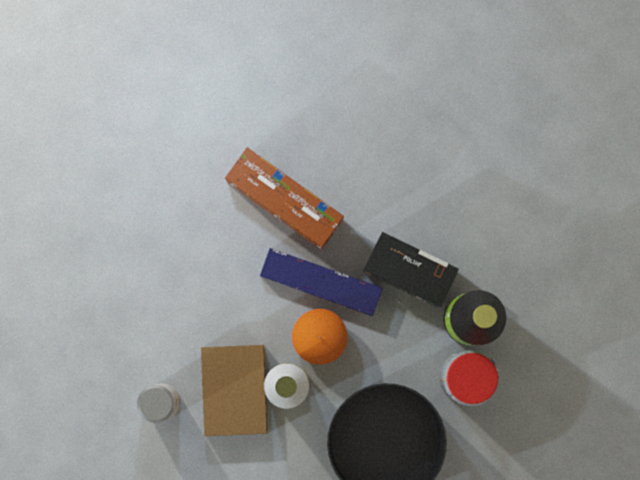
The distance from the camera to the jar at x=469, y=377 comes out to 2.9 m.
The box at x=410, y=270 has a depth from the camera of 3.0 m.
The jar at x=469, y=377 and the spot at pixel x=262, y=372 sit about 0.3 m from each other.
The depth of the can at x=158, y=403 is 2.9 m.
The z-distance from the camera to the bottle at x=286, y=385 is 2.9 m.
